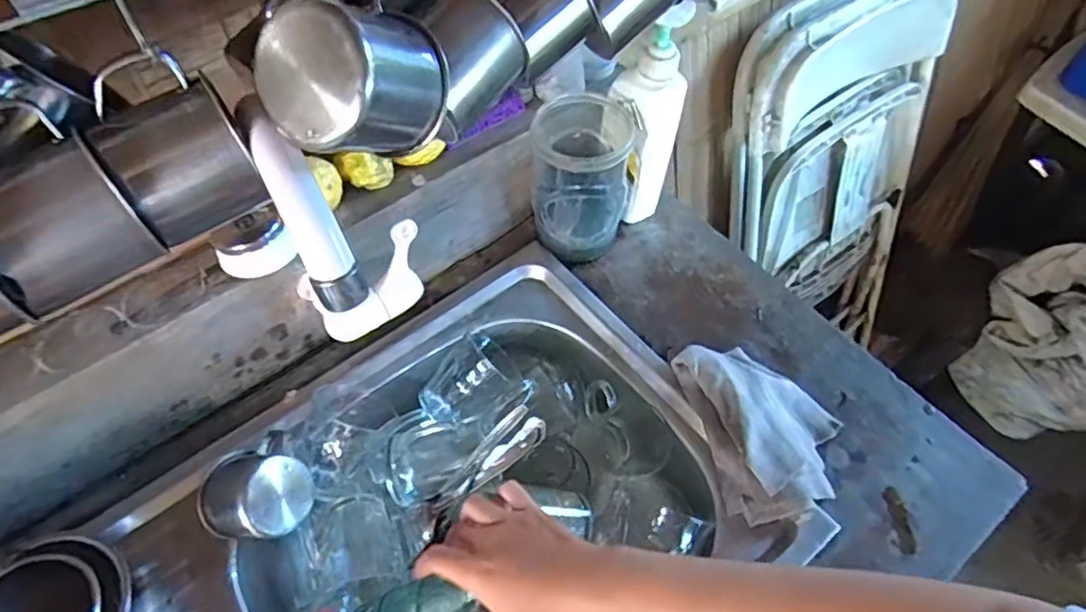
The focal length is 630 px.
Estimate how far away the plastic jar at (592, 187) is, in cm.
65.9
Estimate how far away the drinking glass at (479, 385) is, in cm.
62.1
